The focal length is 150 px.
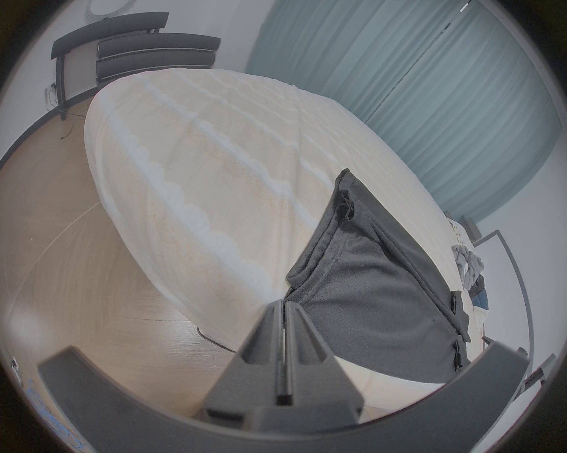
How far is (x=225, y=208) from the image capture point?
0.344 ft

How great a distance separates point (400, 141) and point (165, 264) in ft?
5.798

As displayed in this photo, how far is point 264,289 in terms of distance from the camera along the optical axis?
0.095m

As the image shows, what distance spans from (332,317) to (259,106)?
1.038ft

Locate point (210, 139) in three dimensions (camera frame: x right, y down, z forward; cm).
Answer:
(-7.1, -8.6, 13.0)

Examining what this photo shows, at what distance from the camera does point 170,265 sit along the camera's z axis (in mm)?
86

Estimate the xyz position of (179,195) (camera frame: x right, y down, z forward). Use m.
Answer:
(-0.074, -0.022, 0.096)

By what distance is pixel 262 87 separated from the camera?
0.315 m

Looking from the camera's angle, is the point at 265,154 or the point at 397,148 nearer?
the point at 265,154

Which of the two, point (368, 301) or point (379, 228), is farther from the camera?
point (379, 228)

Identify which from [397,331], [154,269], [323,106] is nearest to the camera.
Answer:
[154,269]

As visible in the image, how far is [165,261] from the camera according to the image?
0.086 meters

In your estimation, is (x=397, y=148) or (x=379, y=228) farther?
(x=397, y=148)

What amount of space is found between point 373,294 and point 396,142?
65.15 inches

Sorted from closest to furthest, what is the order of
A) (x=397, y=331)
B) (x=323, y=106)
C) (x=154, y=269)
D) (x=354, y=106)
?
(x=154, y=269), (x=397, y=331), (x=323, y=106), (x=354, y=106)

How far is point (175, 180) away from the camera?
0.099 metres

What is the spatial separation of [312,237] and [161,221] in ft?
0.388

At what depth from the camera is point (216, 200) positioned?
0.105 m

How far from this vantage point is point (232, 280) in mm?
91

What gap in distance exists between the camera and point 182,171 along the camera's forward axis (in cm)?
10.4

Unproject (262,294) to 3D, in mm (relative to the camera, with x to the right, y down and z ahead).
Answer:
(-13, 44, 94)

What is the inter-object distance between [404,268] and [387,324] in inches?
3.11

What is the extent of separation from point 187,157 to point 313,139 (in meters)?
0.210
